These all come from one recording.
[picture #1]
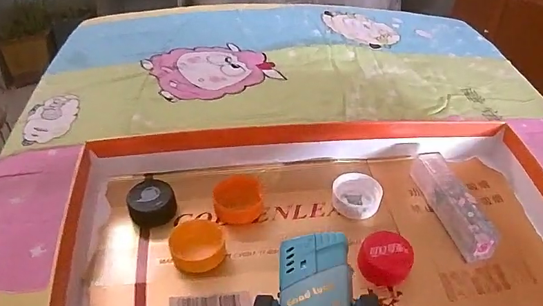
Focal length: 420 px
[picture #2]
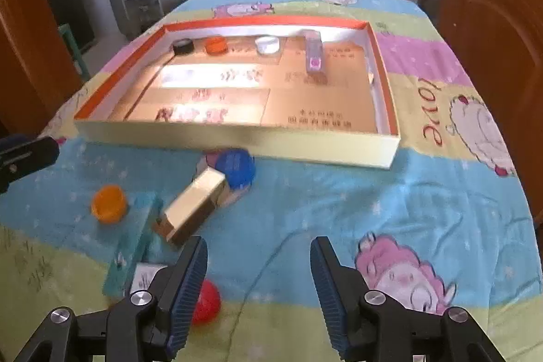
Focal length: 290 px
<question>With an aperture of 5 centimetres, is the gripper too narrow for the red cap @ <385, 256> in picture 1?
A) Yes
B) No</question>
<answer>B</answer>
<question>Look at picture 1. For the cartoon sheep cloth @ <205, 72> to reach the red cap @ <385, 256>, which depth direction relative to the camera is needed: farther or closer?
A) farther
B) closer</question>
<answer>B</answer>
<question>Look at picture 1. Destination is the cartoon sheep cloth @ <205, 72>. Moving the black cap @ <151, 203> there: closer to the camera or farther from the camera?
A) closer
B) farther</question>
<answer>B</answer>
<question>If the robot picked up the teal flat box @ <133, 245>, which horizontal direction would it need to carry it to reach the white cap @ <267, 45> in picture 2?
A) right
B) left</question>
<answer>A</answer>
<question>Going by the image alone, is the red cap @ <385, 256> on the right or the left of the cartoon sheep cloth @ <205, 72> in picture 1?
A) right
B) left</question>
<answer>A</answer>
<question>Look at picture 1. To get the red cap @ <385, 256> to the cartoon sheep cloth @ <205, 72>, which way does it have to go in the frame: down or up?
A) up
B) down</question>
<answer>A</answer>
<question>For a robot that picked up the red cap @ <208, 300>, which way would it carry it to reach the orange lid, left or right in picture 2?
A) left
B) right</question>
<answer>A</answer>
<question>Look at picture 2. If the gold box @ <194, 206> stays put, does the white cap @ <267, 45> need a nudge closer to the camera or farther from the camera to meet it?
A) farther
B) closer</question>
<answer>B</answer>
